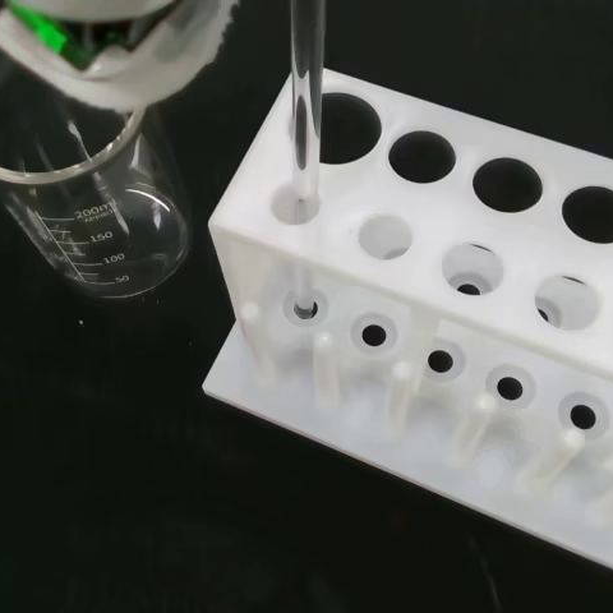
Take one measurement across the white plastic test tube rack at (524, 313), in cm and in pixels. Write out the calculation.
Real span ≈ 13.0 cm
Opposite edges: (427, 486), (571, 148)
Span in the image = sqrt((571 - 427)^2 + (486 - 148)^2) = 367 px
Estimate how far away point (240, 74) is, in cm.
37.9
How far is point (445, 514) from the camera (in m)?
0.29
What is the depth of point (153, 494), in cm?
29.8
